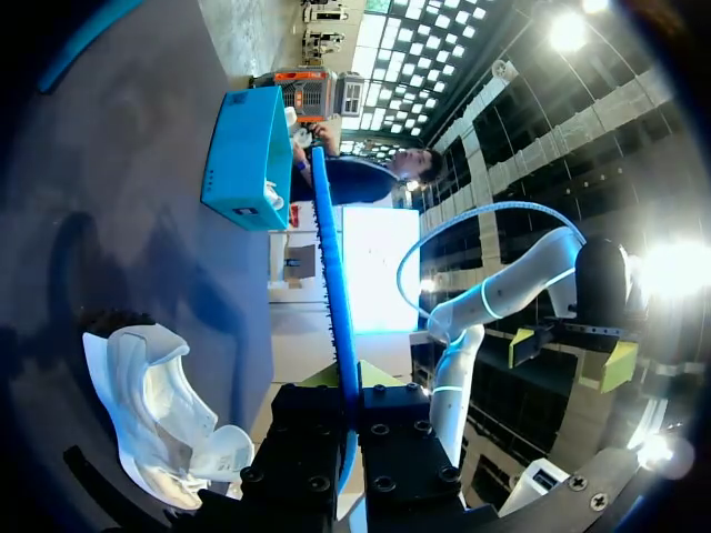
Quick one: depth of the spot at (303, 365)?
6.9 ft

Quick one: depth of the spot at (229, 269)?
1.9 ft

Tell me if the spot at (470, 192) is nearer to the camera than 8 ft. Return a boolean.
False

How far from the spot at (303, 365) is the spot at (212, 310)?
6.1 ft

Need depth of the spot at (212, 310) from the camera.
1.5 ft

Out of the spot at (258, 116) and the spot at (481, 373), which is closer in?
The spot at (258, 116)

Would you say the spot at (459, 200) lies more than 36 ft from where the camera is? Return a boolean.
False

Find the real distance, not the image one, between the spot at (481, 373) and the spot at (459, 200).
14.5 ft

